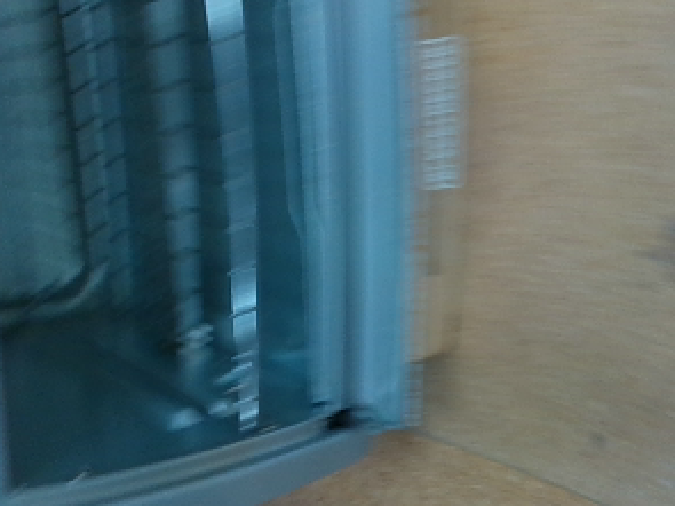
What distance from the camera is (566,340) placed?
1.077 feet

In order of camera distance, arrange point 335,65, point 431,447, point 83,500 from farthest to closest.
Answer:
point 431,447 → point 335,65 → point 83,500

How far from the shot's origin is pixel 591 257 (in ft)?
1.030

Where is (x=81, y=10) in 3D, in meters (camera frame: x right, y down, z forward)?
(-0.154, -0.146, 0.423)

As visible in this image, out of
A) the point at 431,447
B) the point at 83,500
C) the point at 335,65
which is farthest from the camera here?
the point at 431,447

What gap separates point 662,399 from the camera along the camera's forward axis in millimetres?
301

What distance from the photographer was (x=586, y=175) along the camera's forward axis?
1.017ft

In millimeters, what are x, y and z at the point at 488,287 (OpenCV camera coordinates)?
(76, 17, 354)

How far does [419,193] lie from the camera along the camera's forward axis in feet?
0.984

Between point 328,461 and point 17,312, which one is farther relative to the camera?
point 17,312

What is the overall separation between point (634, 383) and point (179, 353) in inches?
8.93

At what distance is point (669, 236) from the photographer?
0.290 metres

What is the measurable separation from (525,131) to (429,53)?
0.233 ft

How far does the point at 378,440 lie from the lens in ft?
1.393

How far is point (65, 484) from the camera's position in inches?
9.88

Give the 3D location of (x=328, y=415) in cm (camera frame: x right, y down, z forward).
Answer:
(-0.4, 7.4, 32.0)

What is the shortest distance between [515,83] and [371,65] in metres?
0.076

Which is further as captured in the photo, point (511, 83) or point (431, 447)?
point (431, 447)

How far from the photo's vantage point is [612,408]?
1.042ft

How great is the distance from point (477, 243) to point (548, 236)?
0.039 metres

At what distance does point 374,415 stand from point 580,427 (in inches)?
3.80

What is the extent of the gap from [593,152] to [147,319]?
267 mm

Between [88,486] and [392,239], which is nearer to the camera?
[88,486]
